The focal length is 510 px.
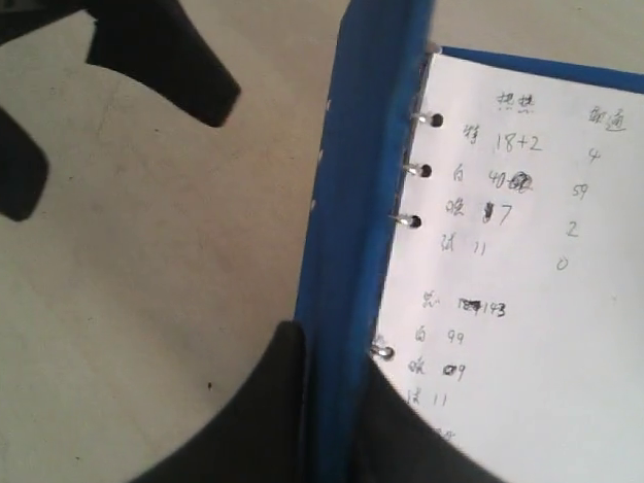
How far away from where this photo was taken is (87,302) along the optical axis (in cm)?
26.5

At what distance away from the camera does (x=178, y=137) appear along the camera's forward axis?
0.32 m

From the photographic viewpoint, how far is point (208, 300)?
26.5cm

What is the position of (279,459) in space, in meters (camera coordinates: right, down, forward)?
(-0.005, 0.028, 0.067)

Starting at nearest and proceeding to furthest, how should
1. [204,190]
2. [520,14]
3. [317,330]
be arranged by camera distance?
[317,330] < [204,190] < [520,14]

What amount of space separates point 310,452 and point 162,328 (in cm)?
18.4

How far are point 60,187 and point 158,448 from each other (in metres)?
0.16

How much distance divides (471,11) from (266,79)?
0.550ft

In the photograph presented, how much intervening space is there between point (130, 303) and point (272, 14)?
237 millimetres

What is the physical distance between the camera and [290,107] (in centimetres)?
32.9

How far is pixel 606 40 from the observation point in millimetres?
370

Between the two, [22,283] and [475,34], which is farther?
[475,34]

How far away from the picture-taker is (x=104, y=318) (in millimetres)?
260

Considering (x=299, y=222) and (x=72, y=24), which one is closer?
(x=299, y=222)

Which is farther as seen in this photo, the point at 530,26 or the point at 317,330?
the point at 530,26

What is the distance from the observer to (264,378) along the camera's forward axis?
3.53 inches

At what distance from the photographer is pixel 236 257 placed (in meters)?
0.28

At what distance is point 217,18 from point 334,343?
34.4 centimetres

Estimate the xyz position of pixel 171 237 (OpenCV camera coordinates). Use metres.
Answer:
(-0.084, -0.002, 0.283)

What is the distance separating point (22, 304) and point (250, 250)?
119 mm

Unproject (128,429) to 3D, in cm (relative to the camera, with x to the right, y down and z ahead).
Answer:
(-8.8, 8.5, 23.5)

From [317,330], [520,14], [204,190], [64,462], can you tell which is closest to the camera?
[317,330]

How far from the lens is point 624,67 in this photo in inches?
14.02
